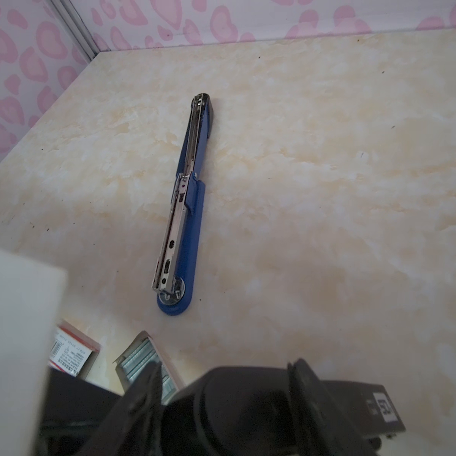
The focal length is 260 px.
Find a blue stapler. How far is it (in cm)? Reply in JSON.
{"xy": [177, 260], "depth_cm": 25.8}
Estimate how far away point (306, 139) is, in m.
0.309
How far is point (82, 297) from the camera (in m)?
0.299
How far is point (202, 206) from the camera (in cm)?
30.9
